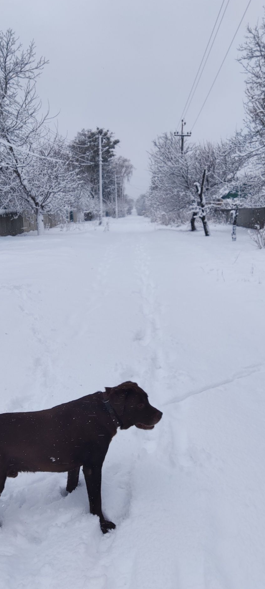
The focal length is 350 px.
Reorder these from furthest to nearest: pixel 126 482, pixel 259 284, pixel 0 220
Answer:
pixel 0 220
pixel 259 284
pixel 126 482

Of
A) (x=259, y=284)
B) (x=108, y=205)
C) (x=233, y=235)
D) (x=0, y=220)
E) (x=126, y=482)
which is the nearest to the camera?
(x=126, y=482)

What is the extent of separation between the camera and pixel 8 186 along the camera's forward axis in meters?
18.2

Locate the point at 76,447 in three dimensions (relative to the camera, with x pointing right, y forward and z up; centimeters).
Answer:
(-34, 211, -92)

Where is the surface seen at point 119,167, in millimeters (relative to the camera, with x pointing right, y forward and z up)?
(-2375, 66457, 23903)

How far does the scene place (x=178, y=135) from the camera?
27.1 metres

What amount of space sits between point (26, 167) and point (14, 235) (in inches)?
241

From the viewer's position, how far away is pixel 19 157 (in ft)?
57.2

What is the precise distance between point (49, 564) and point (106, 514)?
476 millimetres

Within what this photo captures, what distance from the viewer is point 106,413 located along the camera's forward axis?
2215 mm

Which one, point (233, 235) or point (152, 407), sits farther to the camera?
point (233, 235)

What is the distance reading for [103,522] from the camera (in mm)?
2140

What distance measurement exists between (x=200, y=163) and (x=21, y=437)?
24.4m

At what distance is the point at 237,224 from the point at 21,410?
28.6m

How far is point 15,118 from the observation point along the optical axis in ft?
53.1

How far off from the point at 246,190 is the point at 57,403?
17459 mm

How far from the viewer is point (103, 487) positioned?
251 centimetres

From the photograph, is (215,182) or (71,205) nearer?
(215,182)

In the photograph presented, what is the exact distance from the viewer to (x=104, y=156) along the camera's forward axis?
49.5 m

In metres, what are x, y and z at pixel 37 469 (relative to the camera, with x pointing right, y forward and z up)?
(-0.57, 2.09, -1.04)

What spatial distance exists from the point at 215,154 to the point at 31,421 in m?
24.4

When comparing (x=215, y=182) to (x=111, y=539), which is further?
(x=215, y=182)

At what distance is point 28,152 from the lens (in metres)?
9.81
